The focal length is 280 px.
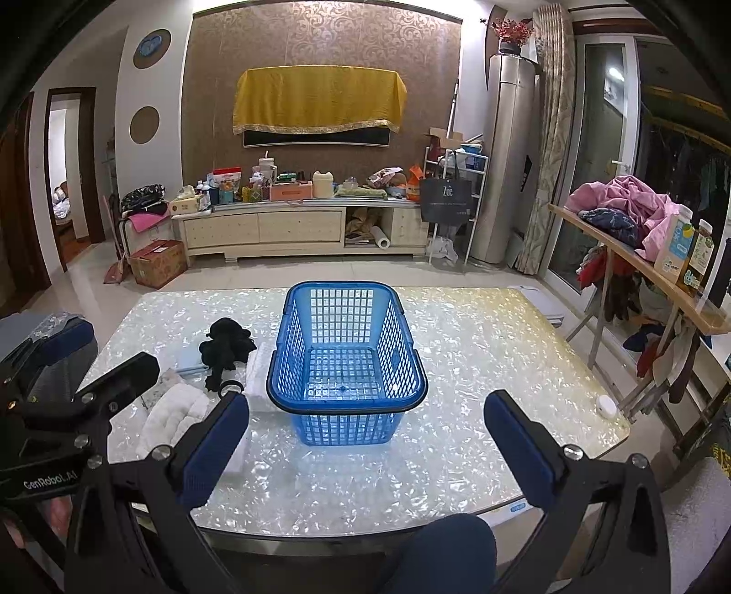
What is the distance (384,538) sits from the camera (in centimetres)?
25.9

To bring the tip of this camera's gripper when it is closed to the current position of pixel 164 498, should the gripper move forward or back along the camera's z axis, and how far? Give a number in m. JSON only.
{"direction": "back", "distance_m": 0.086}

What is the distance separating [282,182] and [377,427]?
160.8cm

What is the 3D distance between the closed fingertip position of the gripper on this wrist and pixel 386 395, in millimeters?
322

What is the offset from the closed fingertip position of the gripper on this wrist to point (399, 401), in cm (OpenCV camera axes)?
(3.1, 5.8, 14.9)

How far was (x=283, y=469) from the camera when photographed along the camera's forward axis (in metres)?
0.322

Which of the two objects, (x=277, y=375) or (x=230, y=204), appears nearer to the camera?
(x=277, y=375)

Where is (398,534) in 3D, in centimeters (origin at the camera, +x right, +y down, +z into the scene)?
(3.6, 27.3, 26.1)

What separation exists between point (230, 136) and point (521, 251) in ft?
7.631

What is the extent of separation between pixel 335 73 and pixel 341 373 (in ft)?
6.226

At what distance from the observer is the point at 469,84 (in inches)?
59.07

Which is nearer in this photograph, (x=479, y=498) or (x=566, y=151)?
(x=479, y=498)

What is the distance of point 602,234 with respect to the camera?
0.486 meters

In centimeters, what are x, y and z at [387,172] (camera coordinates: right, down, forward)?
(12.1, -92.5, 170.8)

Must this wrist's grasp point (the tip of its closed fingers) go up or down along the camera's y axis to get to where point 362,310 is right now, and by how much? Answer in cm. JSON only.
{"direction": "up", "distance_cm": 3.9}

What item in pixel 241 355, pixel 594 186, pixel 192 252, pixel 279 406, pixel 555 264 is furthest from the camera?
pixel 555 264

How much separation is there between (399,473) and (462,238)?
6.447 ft

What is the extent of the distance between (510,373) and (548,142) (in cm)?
187.4

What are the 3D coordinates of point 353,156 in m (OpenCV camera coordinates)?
(-0.111, -1.091, 1.755)

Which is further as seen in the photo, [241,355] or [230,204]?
[230,204]

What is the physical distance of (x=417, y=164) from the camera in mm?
1861

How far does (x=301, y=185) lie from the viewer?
60.35 inches

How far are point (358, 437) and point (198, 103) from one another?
88.25 inches

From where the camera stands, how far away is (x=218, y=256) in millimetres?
1787

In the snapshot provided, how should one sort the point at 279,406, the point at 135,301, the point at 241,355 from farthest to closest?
the point at 135,301
the point at 241,355
the point at 279,406

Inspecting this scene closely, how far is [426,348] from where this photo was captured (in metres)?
0.546

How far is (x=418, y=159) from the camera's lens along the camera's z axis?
6.042 ft
